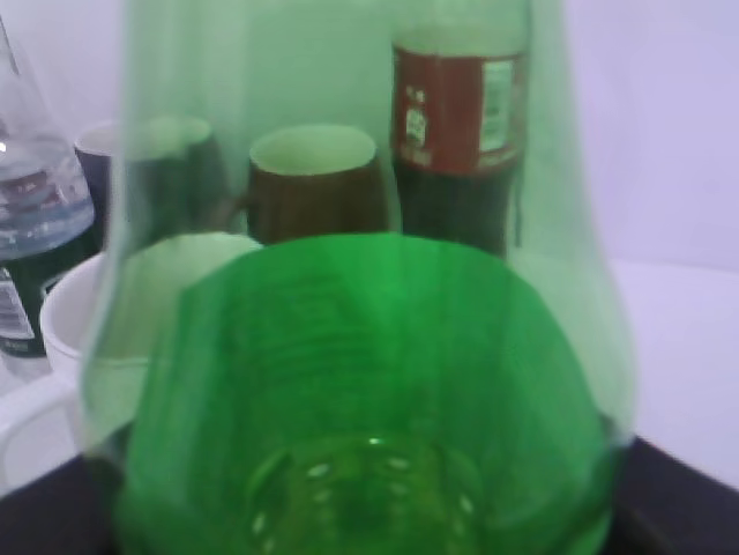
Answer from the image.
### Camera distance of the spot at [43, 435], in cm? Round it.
26

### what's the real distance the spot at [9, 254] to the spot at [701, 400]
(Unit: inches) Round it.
13

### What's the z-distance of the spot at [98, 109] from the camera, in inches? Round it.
17

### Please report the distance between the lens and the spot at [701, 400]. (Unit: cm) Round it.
28

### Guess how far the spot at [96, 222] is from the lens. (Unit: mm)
276

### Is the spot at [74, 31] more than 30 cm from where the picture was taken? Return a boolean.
true

